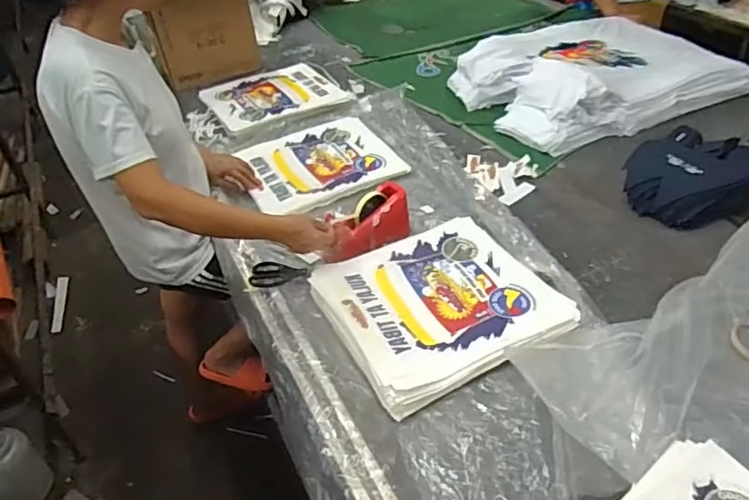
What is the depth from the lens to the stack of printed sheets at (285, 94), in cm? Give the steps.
Edge pixels: (199, 92), (353, 97)
Actual size parallel to the image plane ≈ 48.2 cm
Apparent size = √((353 − 199)² + (97 − 92)²) = 154 px
Focal length ≈ 570 px
Distance = focal length × actual size ÷ apparent size = 570 × 48.2 ÷ 154 = 178.4 cm
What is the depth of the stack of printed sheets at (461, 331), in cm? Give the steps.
Edge pixels: (379, 402), (572, 299)
Actual size parallel to the image plane ≈ 40.4 cm
Apparent size = √((572 − 379)² + (402 − 299)²) = 219 px
Distance = focal length × actual size ÷ apparent size = 570 × 40.4 ÷ 219 = 105.2 cm
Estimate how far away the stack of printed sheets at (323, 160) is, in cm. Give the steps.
Edge pixels: (251, 196), (388, 145)
Actual size parallel to the image plane ≈ 37.6 cm
Apparent size = √((388 − 251)² + (196 − 145)²) = 146 px
Distance = focal length × actual size ÷ apparent size = 570 × 37.6 ÷ 146 = 146.8 cm
